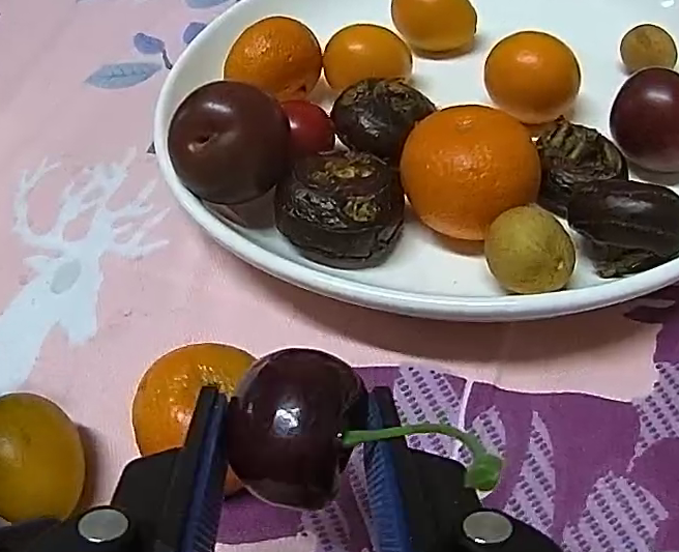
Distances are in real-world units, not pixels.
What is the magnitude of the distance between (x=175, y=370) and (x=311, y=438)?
0.070 metres

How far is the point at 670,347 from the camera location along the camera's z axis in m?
0.179

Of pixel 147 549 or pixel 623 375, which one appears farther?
pixel 623 375

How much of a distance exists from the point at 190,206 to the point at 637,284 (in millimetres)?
136

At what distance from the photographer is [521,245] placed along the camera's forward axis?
17.4 cm

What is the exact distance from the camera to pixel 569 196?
0.193m

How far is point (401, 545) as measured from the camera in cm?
8.1

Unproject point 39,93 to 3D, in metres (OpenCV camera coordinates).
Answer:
(-0.176, -0.107, 0.336)

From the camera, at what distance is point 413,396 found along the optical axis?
18.5 centimetres

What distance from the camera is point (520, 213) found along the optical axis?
179 mm

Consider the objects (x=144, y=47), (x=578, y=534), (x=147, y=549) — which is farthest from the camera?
(x=144, y=47)

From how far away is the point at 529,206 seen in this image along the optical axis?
0.597ft

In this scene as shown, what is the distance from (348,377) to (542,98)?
0.519ft

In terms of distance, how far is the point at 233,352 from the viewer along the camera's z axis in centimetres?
17.4

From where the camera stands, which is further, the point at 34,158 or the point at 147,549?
the point at 34,158

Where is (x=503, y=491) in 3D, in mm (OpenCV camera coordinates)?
(45, 59, 164)
